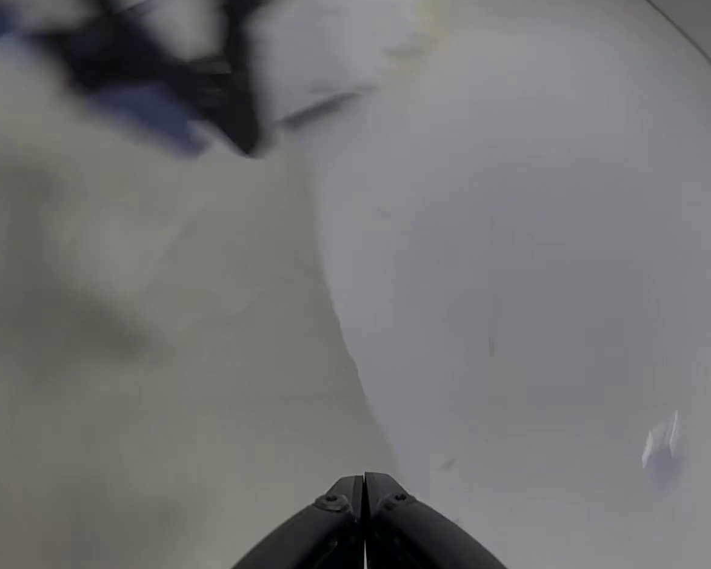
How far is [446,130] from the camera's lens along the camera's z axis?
1.20 m

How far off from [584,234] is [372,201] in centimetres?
74.6

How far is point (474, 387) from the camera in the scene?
1.00 m

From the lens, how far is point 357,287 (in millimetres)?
1192

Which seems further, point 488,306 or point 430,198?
point 430,198

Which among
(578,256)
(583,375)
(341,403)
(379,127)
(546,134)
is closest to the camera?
(341,403)

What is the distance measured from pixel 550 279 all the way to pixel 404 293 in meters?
0.48

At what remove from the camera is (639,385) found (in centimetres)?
83.2

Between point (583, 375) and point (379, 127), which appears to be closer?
point (583, 375)

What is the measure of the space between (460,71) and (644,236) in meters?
0.95

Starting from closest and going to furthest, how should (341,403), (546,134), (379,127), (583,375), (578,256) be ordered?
(341,403)
(583,375)
(578,256)
(546,134)
(379,127)

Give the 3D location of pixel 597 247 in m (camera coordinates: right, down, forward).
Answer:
(0.793, -0.147, 0.958)

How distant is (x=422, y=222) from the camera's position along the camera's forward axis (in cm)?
116.3

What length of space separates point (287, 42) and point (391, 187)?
0.77 metres

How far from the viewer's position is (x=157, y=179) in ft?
2.05

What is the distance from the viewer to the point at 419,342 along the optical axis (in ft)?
3.57

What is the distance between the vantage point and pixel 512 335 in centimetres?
99.7

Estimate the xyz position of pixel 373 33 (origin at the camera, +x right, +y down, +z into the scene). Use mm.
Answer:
(68, -1218, 1395)

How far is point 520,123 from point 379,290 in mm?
828

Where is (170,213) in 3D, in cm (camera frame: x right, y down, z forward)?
(-36.5, -14.8, 61.7)

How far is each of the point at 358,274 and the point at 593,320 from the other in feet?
2.64

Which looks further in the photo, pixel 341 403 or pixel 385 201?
pixel 385 201

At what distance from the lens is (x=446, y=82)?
1.24 m
